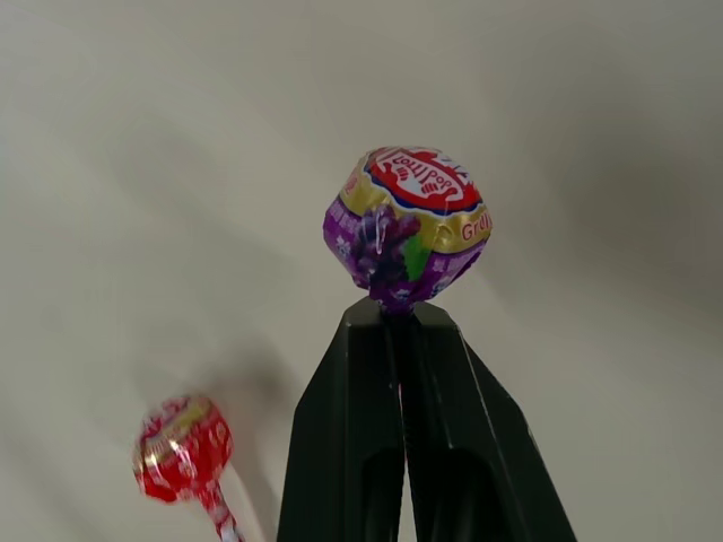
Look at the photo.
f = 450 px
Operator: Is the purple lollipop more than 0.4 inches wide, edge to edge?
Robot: Yes.
